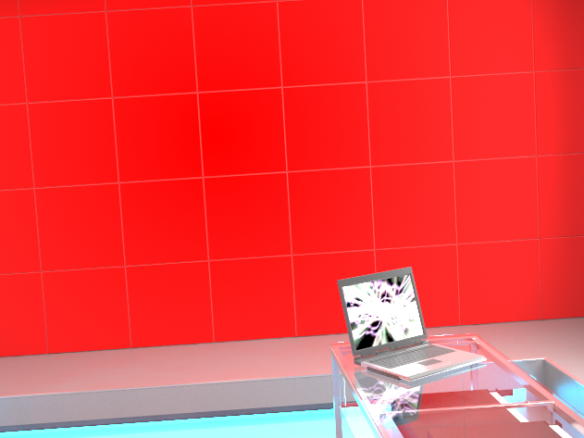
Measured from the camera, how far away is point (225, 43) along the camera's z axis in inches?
188

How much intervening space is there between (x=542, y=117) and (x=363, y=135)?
108 cm

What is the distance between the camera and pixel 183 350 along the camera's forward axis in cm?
480

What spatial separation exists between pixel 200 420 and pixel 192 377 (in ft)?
0.84

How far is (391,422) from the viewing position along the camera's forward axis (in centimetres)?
224

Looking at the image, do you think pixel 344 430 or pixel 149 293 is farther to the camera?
pixel 149 293

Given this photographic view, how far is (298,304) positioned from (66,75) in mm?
1930

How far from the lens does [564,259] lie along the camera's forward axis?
509 centimetres

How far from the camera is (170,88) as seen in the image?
4.77 m

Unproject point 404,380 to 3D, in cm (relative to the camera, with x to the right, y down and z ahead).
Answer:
(35, 51, 261)

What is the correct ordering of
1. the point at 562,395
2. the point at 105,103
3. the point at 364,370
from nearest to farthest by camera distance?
the point at 364,370
the point at 562,395
the point at 105,103

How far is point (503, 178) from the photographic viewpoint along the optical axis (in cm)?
501

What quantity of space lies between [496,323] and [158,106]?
2.42 m

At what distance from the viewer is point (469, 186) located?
4.99 metres

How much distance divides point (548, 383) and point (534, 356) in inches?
6.3

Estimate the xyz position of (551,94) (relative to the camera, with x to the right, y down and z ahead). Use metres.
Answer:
(1.54, -0.74, 4.99)

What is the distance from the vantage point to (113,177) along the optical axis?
189 inches

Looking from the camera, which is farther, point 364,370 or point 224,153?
point 224,153

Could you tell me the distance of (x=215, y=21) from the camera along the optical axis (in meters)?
4.76

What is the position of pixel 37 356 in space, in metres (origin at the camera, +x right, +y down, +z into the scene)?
(-1.51, 0.82, 4.81)

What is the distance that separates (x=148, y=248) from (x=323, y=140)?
122 centimetres

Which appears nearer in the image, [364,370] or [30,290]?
[364,370]

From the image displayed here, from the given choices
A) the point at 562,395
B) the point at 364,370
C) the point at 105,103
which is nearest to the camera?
the point at 364,370
